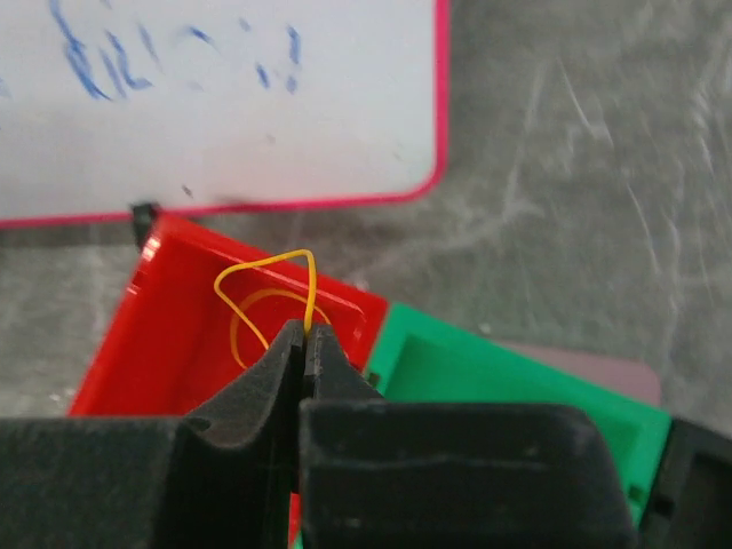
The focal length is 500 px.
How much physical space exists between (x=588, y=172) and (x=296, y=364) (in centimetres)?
26.2

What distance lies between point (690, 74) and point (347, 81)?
22.5 centimetres

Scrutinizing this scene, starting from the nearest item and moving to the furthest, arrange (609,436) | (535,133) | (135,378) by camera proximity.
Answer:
(609,436) → (135,378) → (535,133)

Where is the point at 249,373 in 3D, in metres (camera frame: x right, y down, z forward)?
(-0.024, 0.020, 0.099)

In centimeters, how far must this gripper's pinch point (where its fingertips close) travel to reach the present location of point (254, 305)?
16.3

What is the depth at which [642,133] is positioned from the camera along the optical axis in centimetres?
31.0

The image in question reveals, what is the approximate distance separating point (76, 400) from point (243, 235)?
137 millimetres

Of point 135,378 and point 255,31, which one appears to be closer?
point 255,31

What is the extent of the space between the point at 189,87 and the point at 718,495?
0.952 feet

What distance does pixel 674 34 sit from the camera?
0.319 metres

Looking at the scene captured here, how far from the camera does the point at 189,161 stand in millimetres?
261

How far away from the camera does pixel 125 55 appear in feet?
0.736

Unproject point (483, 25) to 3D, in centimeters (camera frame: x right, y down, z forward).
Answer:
(7.6, -16.3, 32.8)

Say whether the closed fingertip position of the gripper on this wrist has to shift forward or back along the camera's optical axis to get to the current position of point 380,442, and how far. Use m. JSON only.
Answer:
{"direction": "back", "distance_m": 0.116}

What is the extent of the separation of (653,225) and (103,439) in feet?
1.076

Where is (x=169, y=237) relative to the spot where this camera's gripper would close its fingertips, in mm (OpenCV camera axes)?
(-78, -36, 84)

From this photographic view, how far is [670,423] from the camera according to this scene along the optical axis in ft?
0.678

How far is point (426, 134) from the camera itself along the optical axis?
9.69 inches

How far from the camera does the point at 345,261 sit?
1.009 ft

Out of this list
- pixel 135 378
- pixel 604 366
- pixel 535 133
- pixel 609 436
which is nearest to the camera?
pixel 609 436

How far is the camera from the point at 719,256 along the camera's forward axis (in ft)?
0.966

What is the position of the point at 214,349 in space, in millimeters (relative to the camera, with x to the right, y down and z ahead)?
(-94, 46, 300)

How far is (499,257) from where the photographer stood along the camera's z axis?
0.991 feet

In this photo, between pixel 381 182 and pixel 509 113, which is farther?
pixel 509 113

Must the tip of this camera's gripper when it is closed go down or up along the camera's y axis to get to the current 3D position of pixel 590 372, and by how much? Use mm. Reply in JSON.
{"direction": "down", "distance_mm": 37}

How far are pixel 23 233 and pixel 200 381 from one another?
0.550 ft

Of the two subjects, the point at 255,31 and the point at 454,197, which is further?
the point at 454,197
